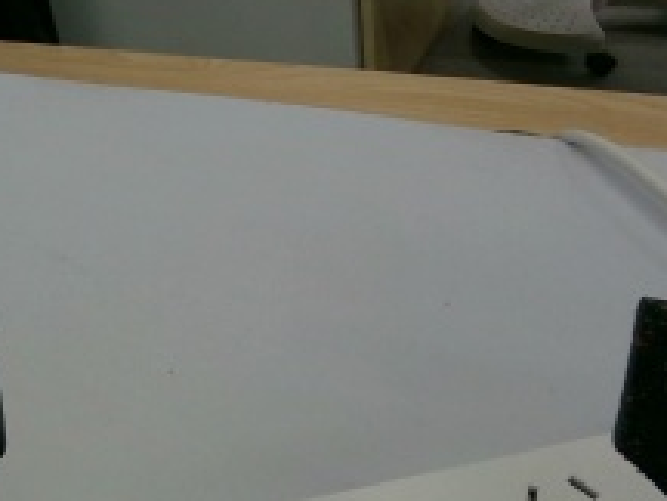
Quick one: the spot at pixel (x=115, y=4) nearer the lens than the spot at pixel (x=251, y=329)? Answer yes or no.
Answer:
no
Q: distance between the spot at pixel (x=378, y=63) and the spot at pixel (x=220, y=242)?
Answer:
1.14 meters
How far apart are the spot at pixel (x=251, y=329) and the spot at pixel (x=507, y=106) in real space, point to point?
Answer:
0.24 meters
